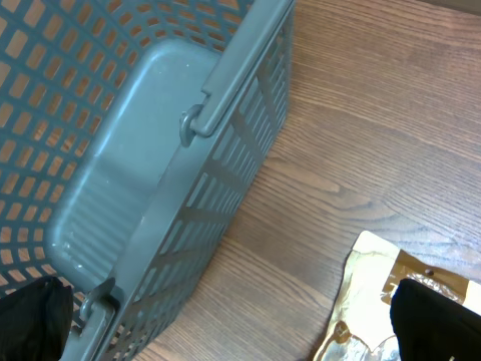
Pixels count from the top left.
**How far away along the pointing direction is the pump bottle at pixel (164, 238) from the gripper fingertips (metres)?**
not in frame

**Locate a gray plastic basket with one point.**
(101, 150)

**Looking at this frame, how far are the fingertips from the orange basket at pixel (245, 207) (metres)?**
can't see any orange basket

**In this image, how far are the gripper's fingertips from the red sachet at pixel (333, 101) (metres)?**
no red sachet in this image

